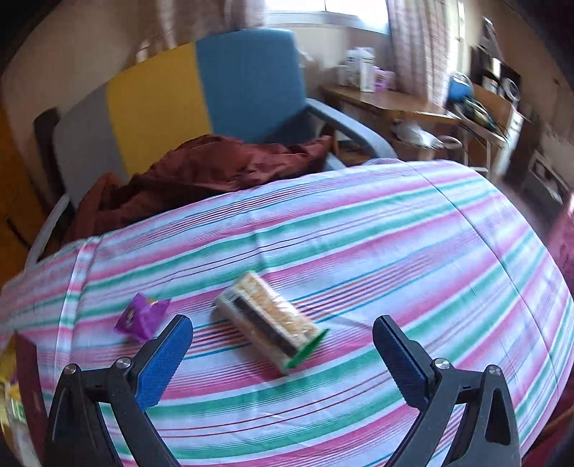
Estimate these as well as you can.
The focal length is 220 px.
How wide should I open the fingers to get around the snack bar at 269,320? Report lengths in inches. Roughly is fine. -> 2
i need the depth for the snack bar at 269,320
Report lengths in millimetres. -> 189
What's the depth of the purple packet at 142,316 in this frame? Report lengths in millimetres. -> 185
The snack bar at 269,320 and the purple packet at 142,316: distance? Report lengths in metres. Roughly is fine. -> 0.13
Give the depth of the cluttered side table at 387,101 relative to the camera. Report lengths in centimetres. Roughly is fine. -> 68
